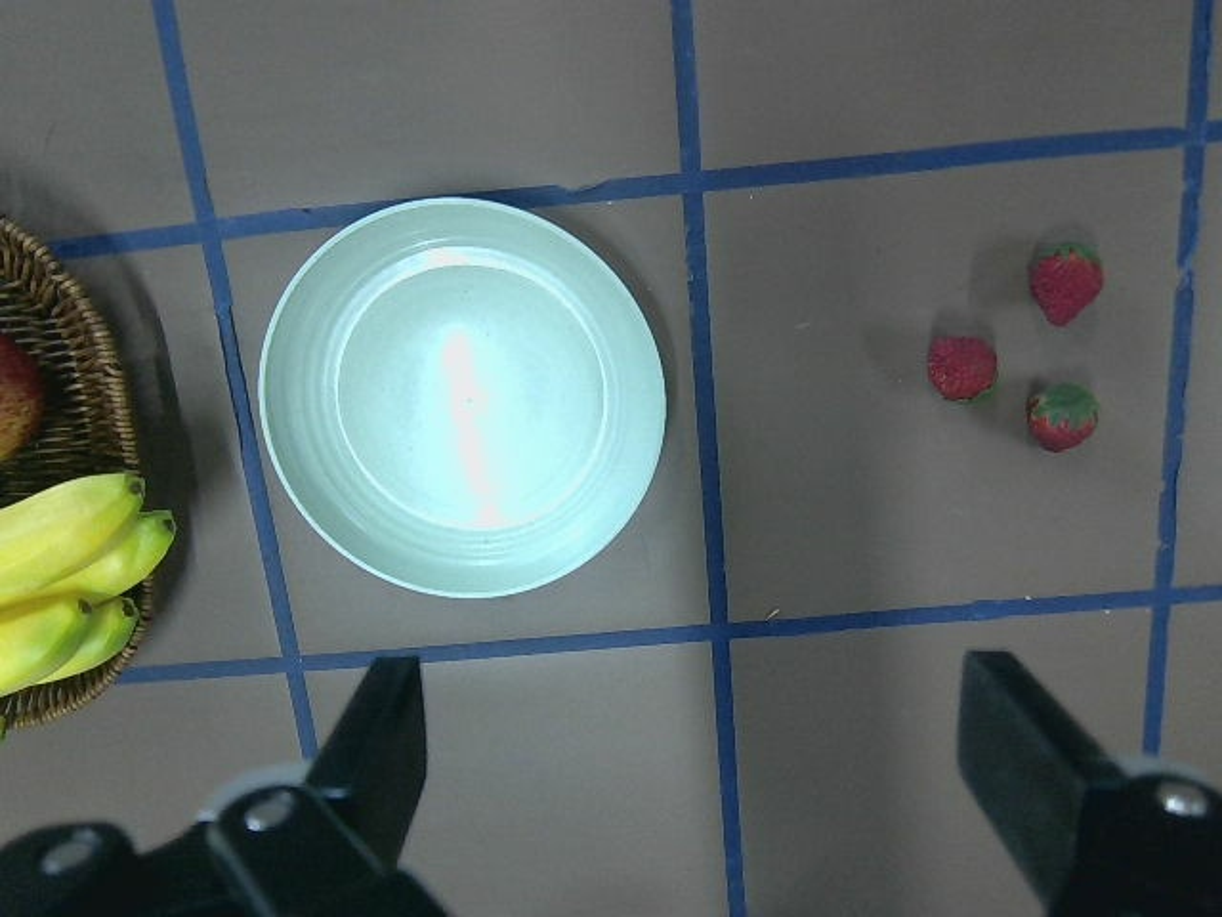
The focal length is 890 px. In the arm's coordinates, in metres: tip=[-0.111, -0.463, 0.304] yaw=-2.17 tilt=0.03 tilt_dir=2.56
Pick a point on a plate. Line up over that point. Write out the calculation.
Plate: pixel (464, 392)
Going straight down, the gripper lands at: (662, 398)
Error right in the picture ≈ -0.099 m
Error up in the picture ≈ 0.004 m
Picture right, in the arm's axes = (cos(yaw), sin(yaw)) = (cos(-2.17), sin(-2.17)) = (-0.564, -0.826)
Picture up, in the arm's axes = (-sin(yaw), cos(yaw)) = (0.826, -0.564)
Move = error right × picture right + error up × picture up = -0.099 × (-0.564, -0.826) + 0.004 × (0.826, -0.564) = (0.059, 0.080) m
Target = tip + move = (-0.111, -0.463) + (0.059, 0.080) = (-0.052, -0.383) m
Length of the move = √(0.059² + 0.080²) = 0.099 m
Lined up before moving (within 0.02 m)? 0.099 ≥ 0.02, so no
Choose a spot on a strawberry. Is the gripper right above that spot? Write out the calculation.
Strawberry: pixel (1066, 272)
Going straight down, the gripper lands at: (662, 398)
Error right in the picture ≈ 0.186 m
Error up in the picture ≈ 0.057 m
Picture right, in the arm's axes = (cos(yaw), sin(yaw)) = (cos(-2.17), sin(-2.17)) = (-0.564, -0.826)
Picture up, in the arm's axes = (-sin(yaw), cos(yaw)) = (0.826, -0.564)
Move = error right × picture right + error up × picture up = 0.186 × (-0.564, -0.826) + 0.057 × (0.826, -0.564) = (-0.058, -0.186) m
Target = tip + move = (-0.111, -0.463) + (-0.058, -0.186) = (-0.169, -0.649) m
Length of the move = √((-0.058)² + (-0.186)²) = 0.195 m
Lined up (within 0.02 m)? 0.195 ≥ 0.02, so no
